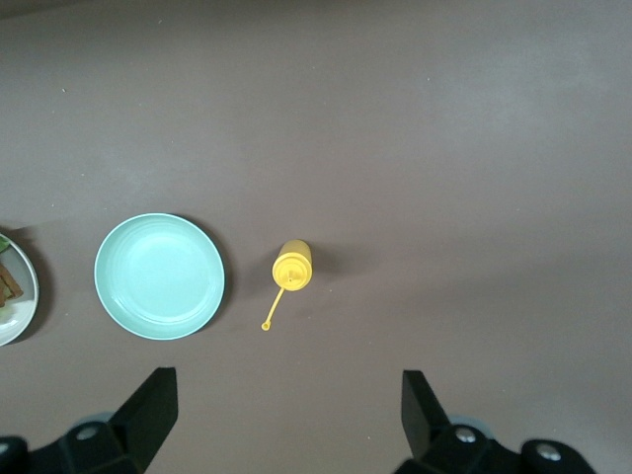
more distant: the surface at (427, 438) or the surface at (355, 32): surface at (355, 32)
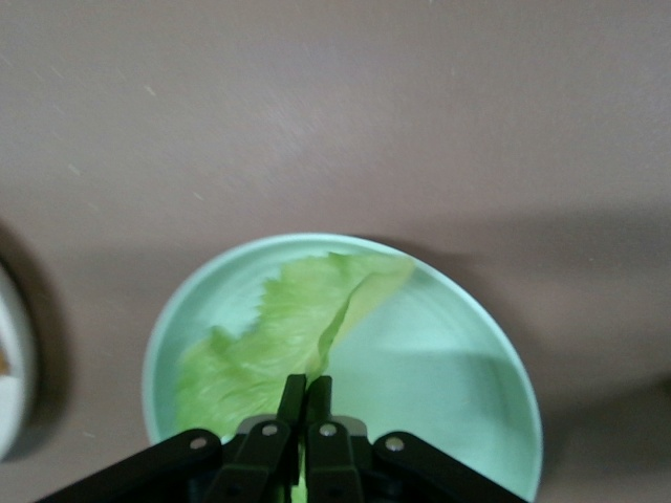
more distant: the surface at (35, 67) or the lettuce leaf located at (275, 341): surface at (35, 67)
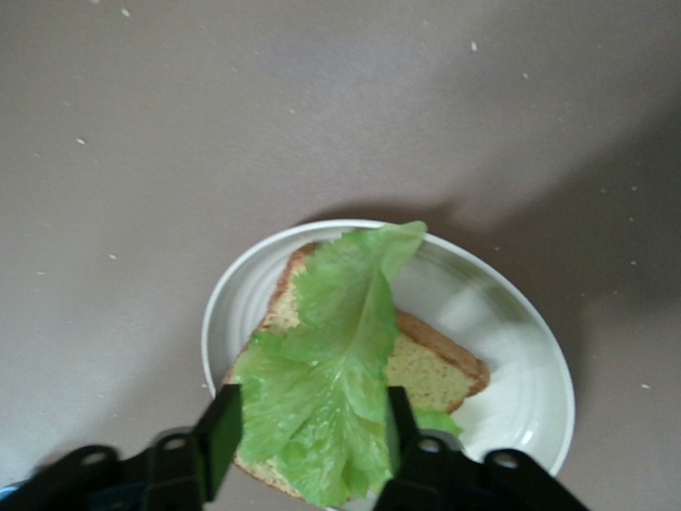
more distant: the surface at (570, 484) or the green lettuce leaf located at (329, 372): surface at (570, 484)
